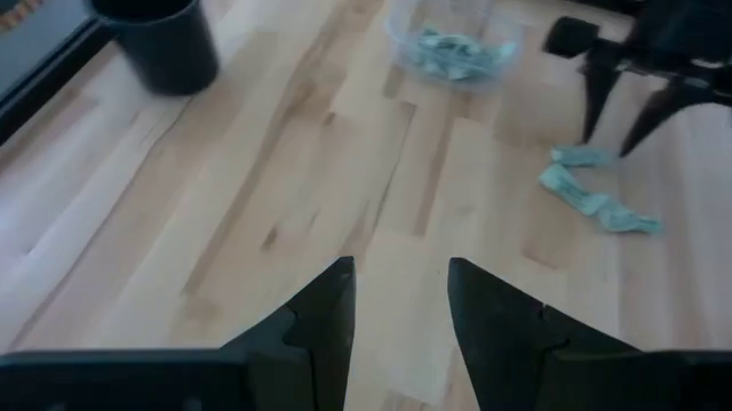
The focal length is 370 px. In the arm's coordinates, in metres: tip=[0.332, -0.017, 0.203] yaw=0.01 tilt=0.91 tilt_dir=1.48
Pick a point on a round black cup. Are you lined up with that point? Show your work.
Round black cup: at (161, 30)
Spot straight below the gripper: (351, 373)
Offset right in the picture ≈ -0.181 m
Offset up in the picture ≈ 0.266 m
Picture right, in the arm's axes = (cos(yaw), sin(yaw)) = (cos(0.01), sin(0.01)) = (1.000, 0.010)
Picture up, in the arm's axes = (-sin(yaw), cos(yaw)) = (-0.010, 1.000)
Move = offset right × picture right + offset up × picture up = -0.181 × (1.000, 0.010) + 0.266 × (-0.010, 1.000) = (-0.184, 0.264) m
New position = tip + move = (0.332, -0.017) + (-0.184, 0.264) = (0.148, 0.247) m
Distance to move = √((-0.184)² + 0.264²) = 0.322 m
Lined up (within 0.02 m)? 0.322 ≥ 0.02, so no
